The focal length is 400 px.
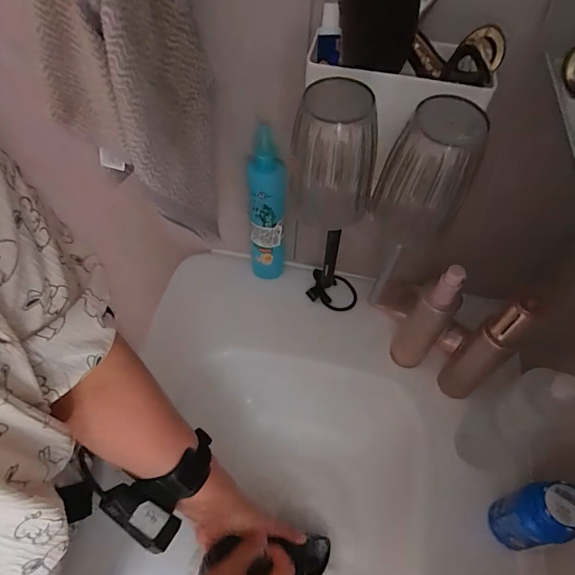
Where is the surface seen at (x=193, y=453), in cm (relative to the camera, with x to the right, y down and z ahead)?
(-9.1, 16.3, 36.3)

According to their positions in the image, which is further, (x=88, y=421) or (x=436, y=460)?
(x=436, y=460)

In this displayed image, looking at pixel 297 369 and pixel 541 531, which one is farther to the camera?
pixel 297 369

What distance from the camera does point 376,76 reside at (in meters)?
0.328

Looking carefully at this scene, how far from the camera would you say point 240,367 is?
0.494 m

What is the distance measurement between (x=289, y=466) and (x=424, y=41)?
46.2 cm

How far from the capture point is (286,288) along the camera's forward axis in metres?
0.569

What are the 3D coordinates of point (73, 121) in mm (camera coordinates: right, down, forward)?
(-208, -157, 411)

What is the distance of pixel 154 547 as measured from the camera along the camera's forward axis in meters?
0.324

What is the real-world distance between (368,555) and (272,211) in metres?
0.431

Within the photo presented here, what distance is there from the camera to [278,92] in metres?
0.391

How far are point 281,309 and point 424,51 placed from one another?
0.320 m

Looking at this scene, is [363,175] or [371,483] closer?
[363,175]

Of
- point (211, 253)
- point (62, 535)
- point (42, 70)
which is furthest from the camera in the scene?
point (211, 253)

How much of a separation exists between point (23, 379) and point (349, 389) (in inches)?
14.51

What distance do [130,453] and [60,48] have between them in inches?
13.38

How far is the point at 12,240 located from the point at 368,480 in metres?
0.449

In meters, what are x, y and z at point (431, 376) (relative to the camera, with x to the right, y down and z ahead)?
(0.181, 0.115, 0.485)

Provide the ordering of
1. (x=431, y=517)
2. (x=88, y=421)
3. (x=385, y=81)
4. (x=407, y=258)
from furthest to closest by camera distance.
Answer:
(x=407, y=258) → (x=431, y=517) → (x=385, y=81) → (x=88, y=421)

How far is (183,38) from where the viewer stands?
0.364 metres

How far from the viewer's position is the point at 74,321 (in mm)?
247

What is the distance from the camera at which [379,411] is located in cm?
47.9

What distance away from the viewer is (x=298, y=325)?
0.527 m
